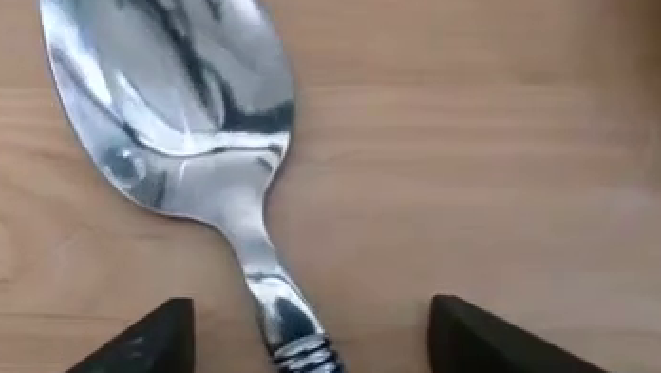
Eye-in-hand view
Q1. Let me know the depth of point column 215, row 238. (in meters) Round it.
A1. roughly 0.12 meters

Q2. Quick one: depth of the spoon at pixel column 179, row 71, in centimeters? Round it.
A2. roughly 12 centimeters

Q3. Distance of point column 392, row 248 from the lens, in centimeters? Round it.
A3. roughly 12 centimeters

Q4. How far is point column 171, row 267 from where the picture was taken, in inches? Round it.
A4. roughly 5 inches

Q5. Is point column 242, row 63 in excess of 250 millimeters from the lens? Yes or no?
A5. no

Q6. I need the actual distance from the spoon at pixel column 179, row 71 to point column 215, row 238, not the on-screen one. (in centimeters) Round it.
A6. roughly 3 centimeters

